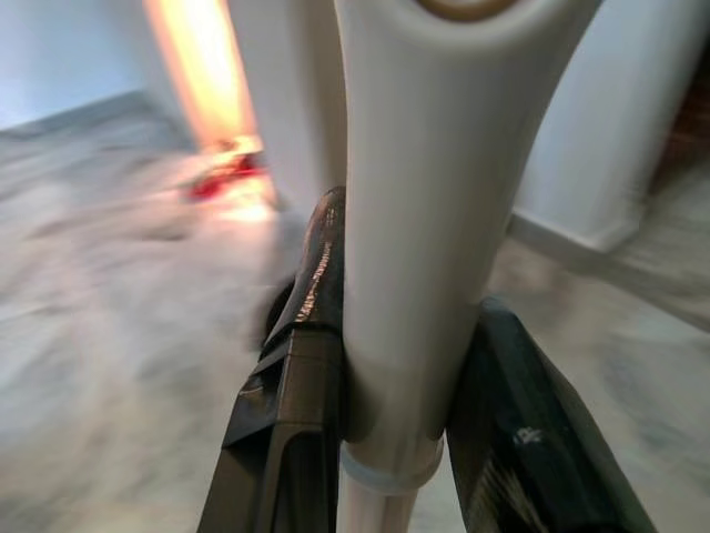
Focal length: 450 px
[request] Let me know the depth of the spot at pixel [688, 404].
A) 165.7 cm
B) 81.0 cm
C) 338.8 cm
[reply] B
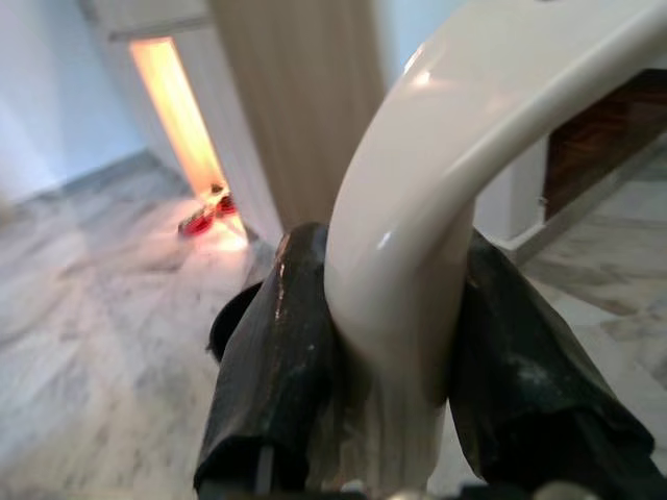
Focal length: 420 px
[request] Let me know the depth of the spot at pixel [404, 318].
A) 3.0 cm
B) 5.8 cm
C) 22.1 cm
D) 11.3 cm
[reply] B
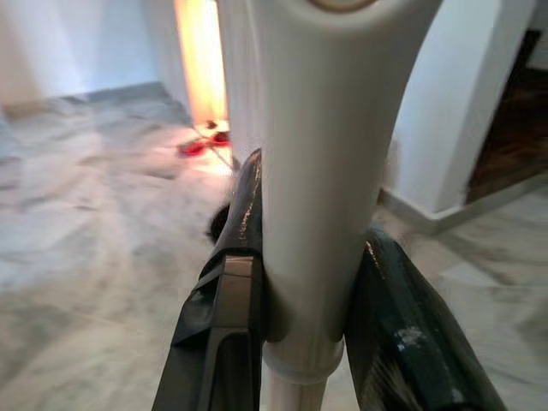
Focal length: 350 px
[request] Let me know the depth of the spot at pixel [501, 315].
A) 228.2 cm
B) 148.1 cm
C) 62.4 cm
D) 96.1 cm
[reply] D
